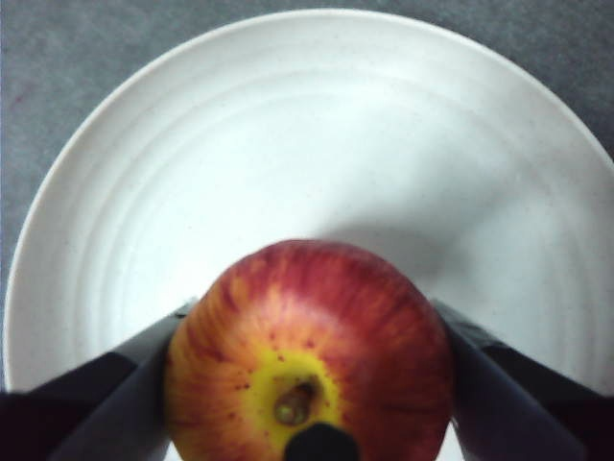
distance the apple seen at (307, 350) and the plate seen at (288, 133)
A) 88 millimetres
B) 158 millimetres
A)
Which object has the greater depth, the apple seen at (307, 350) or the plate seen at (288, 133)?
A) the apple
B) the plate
B)
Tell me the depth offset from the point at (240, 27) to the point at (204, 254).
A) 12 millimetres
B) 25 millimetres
B)
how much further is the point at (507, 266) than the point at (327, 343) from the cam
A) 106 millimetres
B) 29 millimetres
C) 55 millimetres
C)
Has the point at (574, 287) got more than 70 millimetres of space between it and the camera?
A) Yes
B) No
A)
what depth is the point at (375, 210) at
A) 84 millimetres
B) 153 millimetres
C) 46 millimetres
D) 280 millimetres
B)
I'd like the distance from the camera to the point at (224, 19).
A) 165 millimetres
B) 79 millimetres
A)
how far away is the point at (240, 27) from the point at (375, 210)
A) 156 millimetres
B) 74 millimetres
B)
